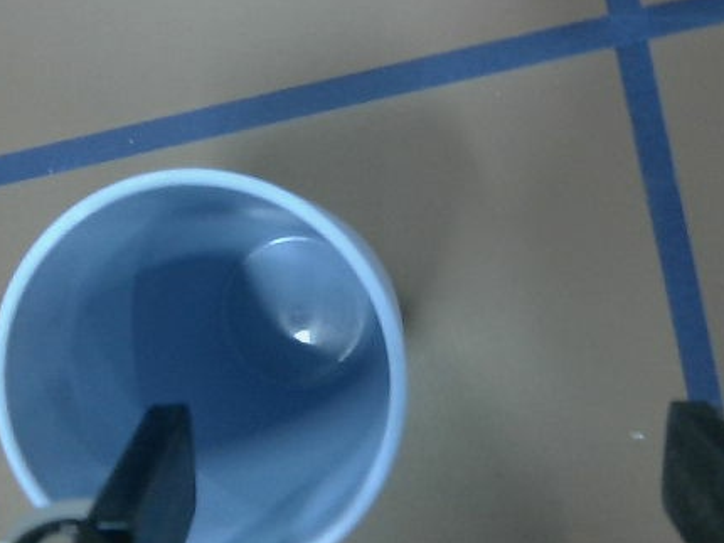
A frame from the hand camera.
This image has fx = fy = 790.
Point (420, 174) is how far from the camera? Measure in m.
Roughly 0.237 meters.

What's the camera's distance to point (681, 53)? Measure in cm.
Roughly 22.6 centimeters.

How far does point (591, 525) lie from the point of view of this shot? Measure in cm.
Roughly 24.0 centimeters.

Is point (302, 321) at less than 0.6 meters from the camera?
Yes.

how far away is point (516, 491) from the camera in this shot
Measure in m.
Roughly 0.241 meters.

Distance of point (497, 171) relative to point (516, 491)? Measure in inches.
Roughly 3.8 inches.

